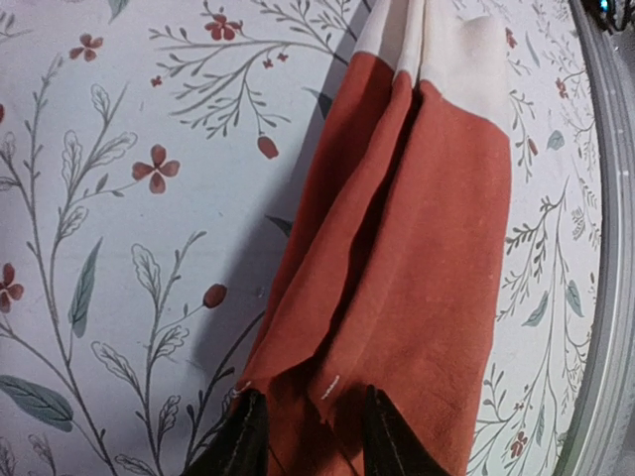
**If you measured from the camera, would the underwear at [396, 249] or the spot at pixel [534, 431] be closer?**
The underwear at [396, 249]

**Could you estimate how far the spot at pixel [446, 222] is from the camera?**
Approx. 10.3 centimeters

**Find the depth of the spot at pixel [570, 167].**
Approx. 17.5 centimeters

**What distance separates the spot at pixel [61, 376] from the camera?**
Approx. 7.6 centimeters

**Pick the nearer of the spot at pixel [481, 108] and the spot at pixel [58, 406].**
The spot at pixel [58, 406]

